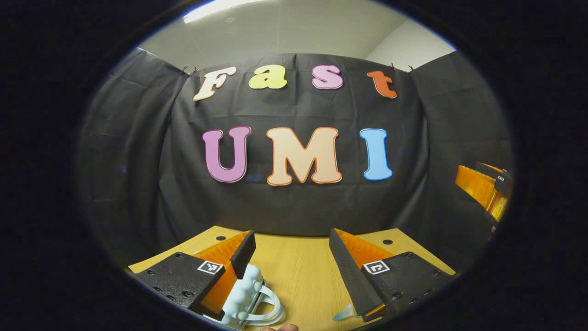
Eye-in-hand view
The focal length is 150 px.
the point at <402, 153> to the wooden tabletop at <298, 271> straight line ... 0.82 metres
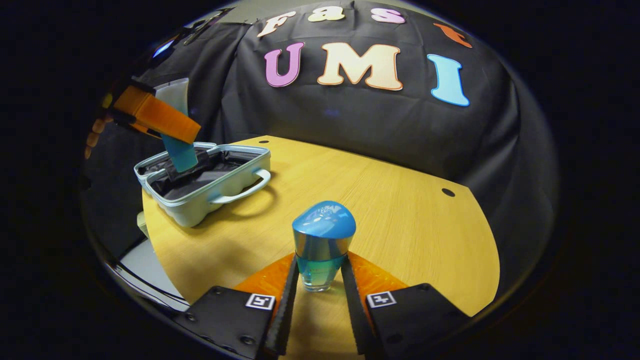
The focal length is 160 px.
the rounded blue cap at <323, 240> to the pale wooden table at <400, 210> straight line ... 0.34 metres
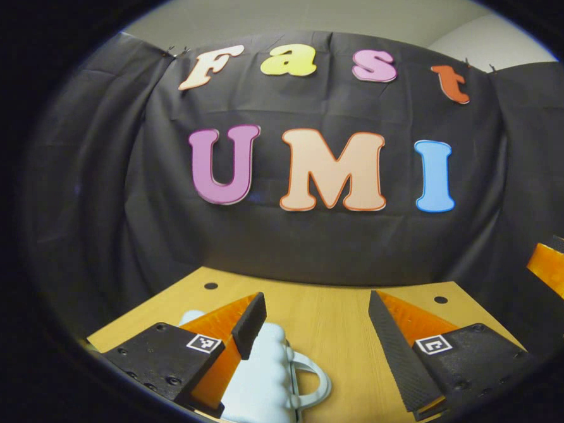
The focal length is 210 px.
the table at <333, 320> to the point at <246, 258> straight line ... 0.40 metres
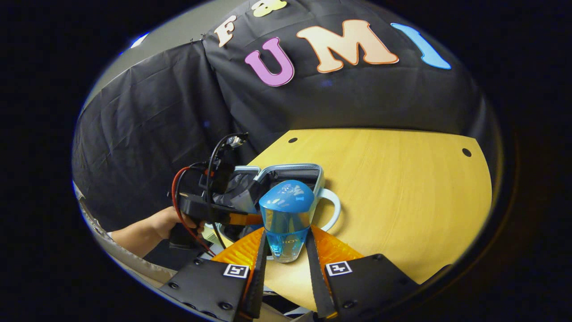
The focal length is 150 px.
the rounded blue cap at <287, 201> to the suitcase at <295, 172> straight line ... 0.37 metres
